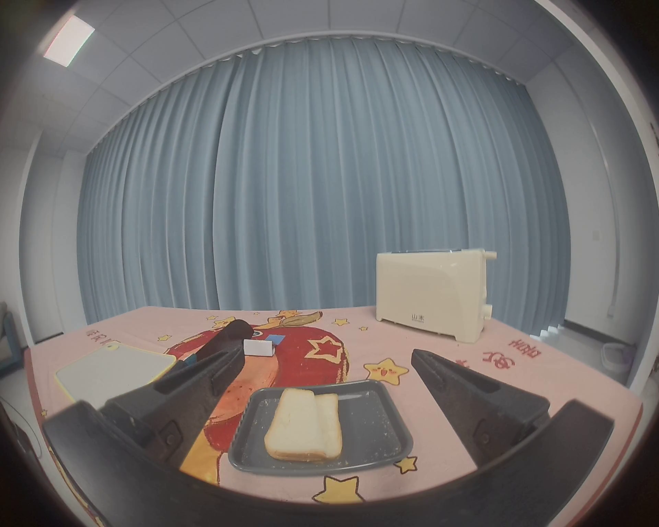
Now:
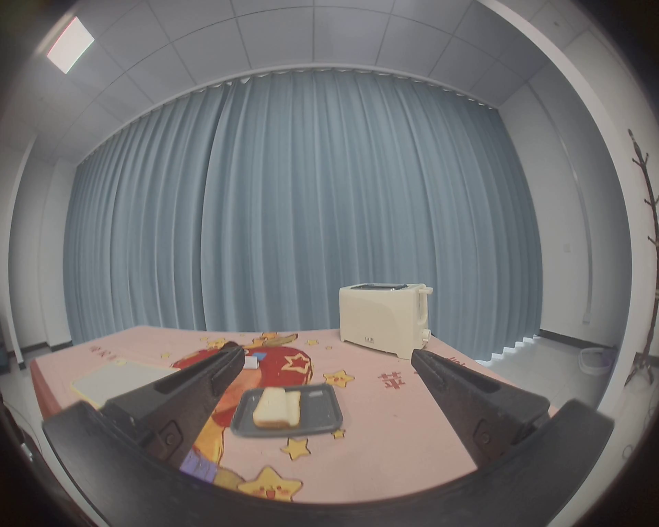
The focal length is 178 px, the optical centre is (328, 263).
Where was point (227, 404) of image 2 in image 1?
[229, 410]
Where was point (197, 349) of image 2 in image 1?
[202, 330]
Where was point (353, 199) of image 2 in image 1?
[379, 165]
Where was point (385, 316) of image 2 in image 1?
[443, 287]
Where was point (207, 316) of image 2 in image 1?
[220, 294]
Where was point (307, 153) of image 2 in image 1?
[326, 118]
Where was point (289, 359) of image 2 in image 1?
[315, 344]
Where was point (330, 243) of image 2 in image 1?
[354, 213]
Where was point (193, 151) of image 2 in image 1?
[202, 124]
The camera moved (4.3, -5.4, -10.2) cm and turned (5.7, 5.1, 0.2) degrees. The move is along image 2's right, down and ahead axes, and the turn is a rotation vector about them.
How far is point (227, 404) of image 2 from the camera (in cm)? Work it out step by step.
Same point in image 1: (229, 410)
Lens distortion: too large to triangulate
Depth ≈ 22.7 cm
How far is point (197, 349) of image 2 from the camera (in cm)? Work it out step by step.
Same point in image 1: (202, 330)
Lens distortion: too large to triangulate
Depth ≈ 42.6 cm
